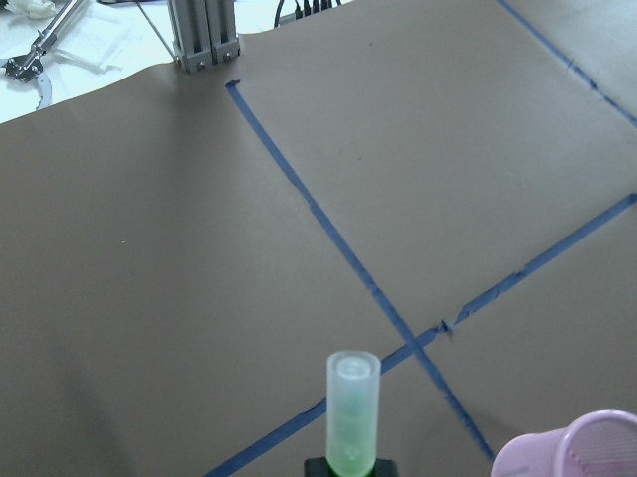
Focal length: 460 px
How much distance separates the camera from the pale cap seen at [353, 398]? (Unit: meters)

Maybe 0.148 meters.

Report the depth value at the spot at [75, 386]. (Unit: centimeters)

About 36.3 centimeters.

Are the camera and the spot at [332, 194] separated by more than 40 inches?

no

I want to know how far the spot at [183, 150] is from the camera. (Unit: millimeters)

The spot at [183, 150] sits about 504 millimeters away.

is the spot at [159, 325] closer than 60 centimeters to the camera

yes

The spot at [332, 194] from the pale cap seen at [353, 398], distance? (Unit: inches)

About 14.3 inches apart.

